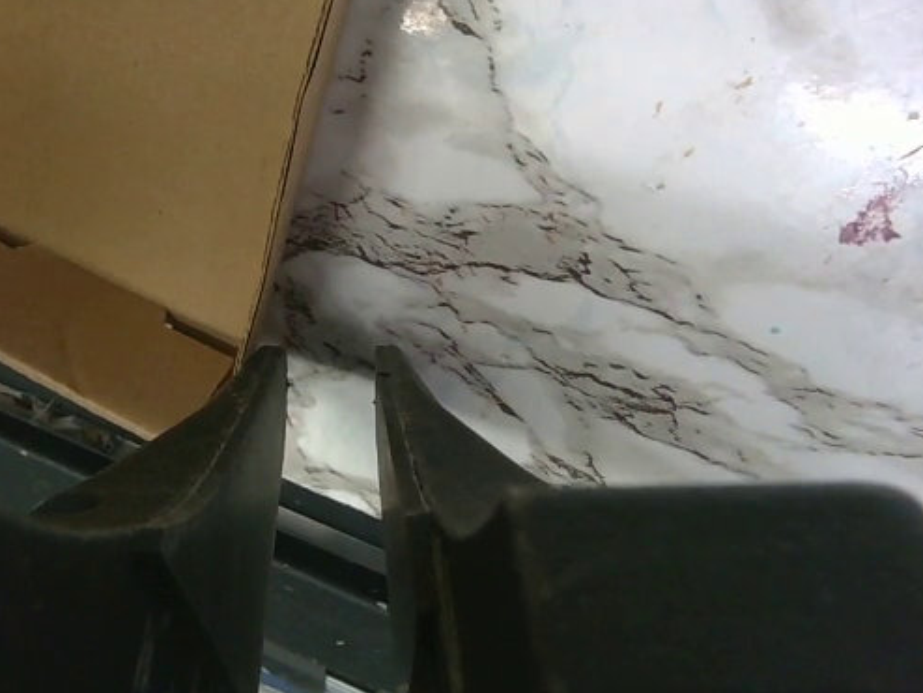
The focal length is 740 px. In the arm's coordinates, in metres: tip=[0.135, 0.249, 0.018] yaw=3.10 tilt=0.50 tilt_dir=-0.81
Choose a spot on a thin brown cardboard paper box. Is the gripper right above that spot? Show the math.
Thin brown cardboard paper box: pixel (47, 28)
Going straight down, the gripper lands at: (340, 345)
Error right in the picture ~ -0.056 m
Error up in the picture ~ 0.062 m
Picture right, in the arm's axes = (cos(yaw), sin(yaw)) = (cos(3.10), sin(3.10)) = (-0.999, 0.042)
Picture up, in the arm's axes = (-sin(yaw), cos(yaw)) = (-0.042, -0.999)
Move = error right * picture right + error up * picture up = -0.056 * (-0.999, 0.042) + 0.062 * (-0.042, -0.999) = (0.053, -0.064) m
Target = tip + move = (0.135, 0.249) + (0.053, -0.064) = (0.188, 0.185) m
Distance to move = sqrt(0.053**2 + (-0.064)**2) = 0.083 m
Lined up (within 0.02 m)? 0.083 >= 0.02, so no
